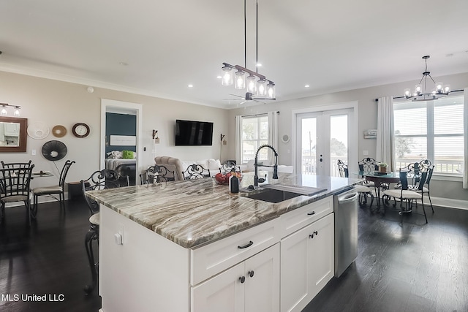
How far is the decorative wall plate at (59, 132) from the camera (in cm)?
509.8
